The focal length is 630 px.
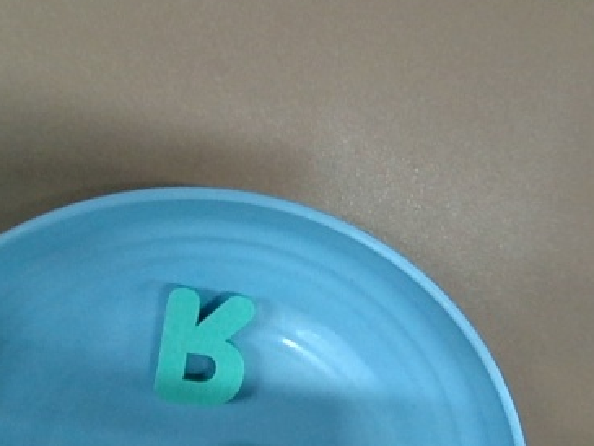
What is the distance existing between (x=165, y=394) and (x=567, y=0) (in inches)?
6.83

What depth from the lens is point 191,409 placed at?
0.188 metres

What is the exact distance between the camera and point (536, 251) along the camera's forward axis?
7.91 inches

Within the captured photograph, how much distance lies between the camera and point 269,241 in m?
0.180

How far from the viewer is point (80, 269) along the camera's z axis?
17.7 centimetres

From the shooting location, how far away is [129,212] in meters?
0.168

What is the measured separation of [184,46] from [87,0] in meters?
0.030

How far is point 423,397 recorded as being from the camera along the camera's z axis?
0.188 meters

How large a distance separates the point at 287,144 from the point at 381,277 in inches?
1.96

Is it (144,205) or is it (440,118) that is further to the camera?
(440,118)

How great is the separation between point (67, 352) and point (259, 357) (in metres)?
0.056

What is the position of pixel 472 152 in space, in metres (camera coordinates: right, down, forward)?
(0.056, -0.022, 0.198)

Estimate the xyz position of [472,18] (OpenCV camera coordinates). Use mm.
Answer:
(55, -63, 197)

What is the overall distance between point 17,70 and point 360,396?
5.45 inches

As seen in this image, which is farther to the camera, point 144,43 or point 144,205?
point 144,43

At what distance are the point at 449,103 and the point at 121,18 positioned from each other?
0.101m

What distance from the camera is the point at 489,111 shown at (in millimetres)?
198

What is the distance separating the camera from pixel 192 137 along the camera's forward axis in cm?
19.0

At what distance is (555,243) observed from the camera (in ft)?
0.661

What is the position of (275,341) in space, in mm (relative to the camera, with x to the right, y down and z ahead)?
(-6, 36, 189)
